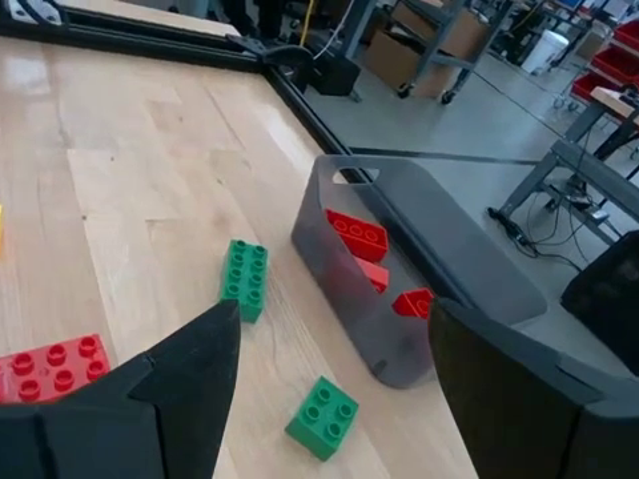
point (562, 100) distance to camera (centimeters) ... 445
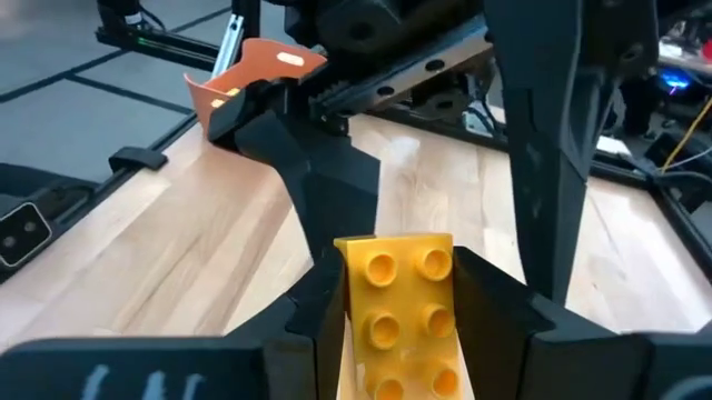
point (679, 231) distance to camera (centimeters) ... 52
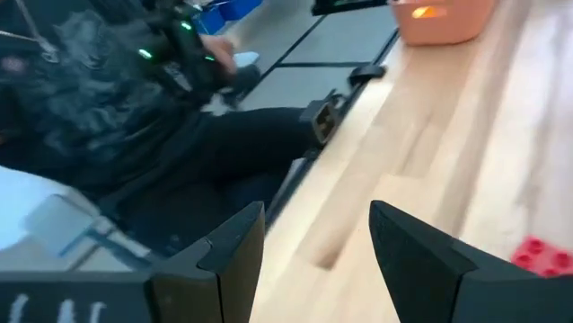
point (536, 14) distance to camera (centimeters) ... 43
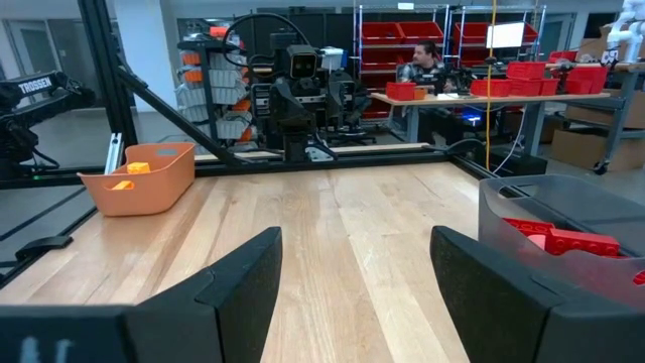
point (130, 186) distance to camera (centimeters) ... 53
